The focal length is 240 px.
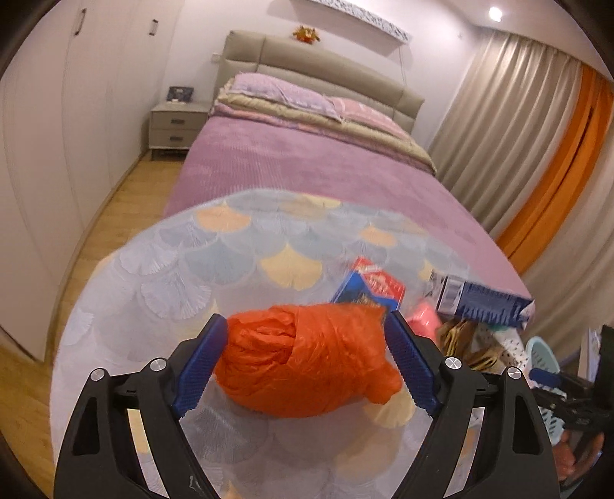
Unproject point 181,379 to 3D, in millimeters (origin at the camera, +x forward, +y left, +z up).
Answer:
(63, 42, -42)

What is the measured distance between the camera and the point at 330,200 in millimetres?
328

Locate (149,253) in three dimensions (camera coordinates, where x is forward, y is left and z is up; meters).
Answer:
(0.171, 0.137, 0.000)

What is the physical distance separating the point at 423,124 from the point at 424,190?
1.483 metres

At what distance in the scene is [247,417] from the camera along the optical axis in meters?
0.122

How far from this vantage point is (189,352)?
0.076m

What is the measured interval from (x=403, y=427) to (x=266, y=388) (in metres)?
0.128

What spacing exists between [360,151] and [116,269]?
1.424 meters

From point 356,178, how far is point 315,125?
56.8 centimetres

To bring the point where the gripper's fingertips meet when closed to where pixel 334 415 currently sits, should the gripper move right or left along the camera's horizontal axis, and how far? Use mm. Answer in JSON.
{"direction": "right", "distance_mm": 20}

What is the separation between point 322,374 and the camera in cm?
11.1

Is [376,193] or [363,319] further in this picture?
[376,193]

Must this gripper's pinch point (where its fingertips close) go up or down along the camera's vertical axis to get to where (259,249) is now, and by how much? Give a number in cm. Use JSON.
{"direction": "up", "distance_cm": 3.9}

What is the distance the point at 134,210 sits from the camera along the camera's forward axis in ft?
3.529

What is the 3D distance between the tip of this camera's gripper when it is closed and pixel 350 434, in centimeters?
9.9

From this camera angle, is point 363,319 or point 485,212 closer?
point 363,319

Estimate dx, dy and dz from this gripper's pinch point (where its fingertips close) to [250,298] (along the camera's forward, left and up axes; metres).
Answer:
(0.050, 0.045, 0.000)

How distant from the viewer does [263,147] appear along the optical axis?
2.936 ft

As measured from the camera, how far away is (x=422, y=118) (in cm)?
204.4

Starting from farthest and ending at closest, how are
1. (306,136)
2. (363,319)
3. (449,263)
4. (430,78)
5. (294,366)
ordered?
(430,78)
(306,136)
(449,263)
(363,319)
(294,366)

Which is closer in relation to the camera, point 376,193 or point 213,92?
point 376,193

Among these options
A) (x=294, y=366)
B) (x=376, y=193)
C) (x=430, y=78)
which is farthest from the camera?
(x=430, y=78)

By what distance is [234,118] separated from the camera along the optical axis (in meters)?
1.090

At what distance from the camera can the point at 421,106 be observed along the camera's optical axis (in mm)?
1945

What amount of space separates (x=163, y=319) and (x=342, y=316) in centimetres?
12.5

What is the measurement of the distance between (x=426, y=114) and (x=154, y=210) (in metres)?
2.677

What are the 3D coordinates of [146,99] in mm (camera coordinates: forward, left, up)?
(1154, 1194, 1144)
